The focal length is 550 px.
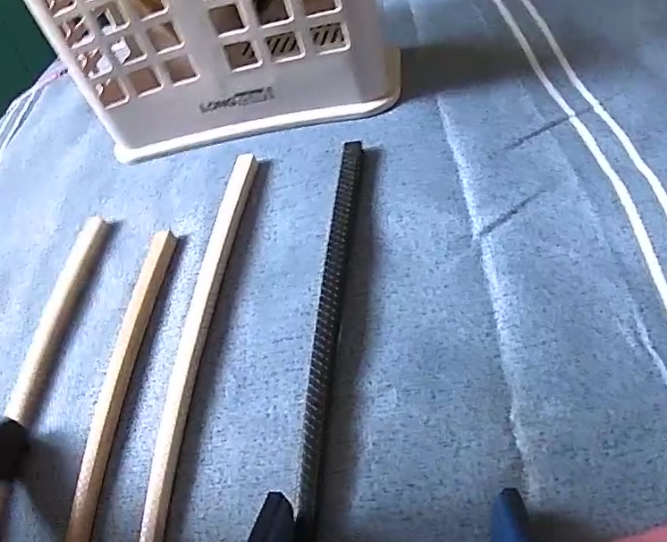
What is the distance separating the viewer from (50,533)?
0.14 m

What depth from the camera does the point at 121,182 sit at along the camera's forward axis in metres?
0.24

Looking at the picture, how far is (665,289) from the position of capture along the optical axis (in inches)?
5.74

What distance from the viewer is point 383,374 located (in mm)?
150

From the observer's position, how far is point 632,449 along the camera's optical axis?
0.12m

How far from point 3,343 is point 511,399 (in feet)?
0.64

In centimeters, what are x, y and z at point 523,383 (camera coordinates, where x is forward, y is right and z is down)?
(13.8, 5.0, 2.9)

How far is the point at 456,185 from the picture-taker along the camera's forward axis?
0.621ft

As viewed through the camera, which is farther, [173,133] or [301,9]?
[173,133]

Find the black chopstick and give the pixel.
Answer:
(327, 341)

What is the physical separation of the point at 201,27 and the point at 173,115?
48mm

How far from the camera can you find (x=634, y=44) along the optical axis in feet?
0.74

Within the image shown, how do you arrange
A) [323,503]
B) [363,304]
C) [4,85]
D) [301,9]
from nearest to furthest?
1. [323,503]
2. [363,304]
3. [301,9]
4. [4,85]

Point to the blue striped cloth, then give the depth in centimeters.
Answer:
(584, 341), 14.2 centimeters

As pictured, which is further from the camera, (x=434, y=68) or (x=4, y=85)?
(x=4, y=85)

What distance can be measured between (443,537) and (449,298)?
0.07 metres

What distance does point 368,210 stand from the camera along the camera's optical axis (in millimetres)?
191

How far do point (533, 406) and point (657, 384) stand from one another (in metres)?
0.04

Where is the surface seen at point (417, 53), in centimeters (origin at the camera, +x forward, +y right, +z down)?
(25.2, 3.8, -10.7)
